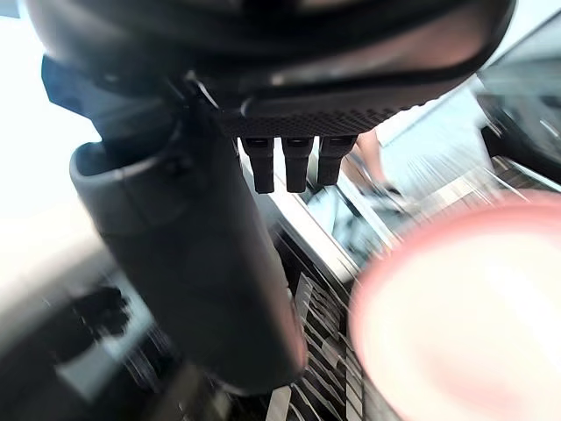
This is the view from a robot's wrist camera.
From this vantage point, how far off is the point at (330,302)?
Approximately 446 millimetres
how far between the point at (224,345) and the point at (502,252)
Approximately 207 millimetres
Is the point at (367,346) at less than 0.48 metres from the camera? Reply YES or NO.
YES
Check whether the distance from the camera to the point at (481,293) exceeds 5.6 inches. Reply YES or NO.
YES
